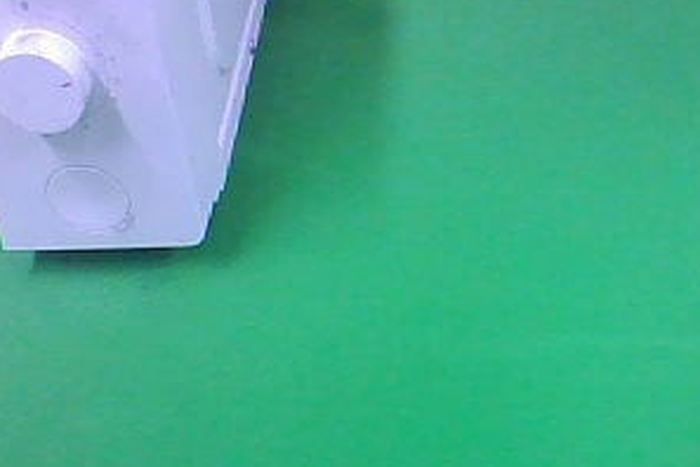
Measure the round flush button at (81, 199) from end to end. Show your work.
Actual size ~ 3.4 cm
Edges: (48, 199), (128, 199)
Size in the image = 128 - 48 = 80 px
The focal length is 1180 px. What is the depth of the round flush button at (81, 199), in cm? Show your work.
Depth = focal length * actual size / size in the image = 1180 * 3.4 / 80 = 50.1 cm
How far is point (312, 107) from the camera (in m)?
0.630
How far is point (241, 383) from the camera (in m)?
0.496
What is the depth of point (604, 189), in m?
0.570
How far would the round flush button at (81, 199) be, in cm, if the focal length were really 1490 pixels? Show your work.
Depth = focal length * actual size / size in the image = 1490 * 3.4 / 80 = 63.3 cm
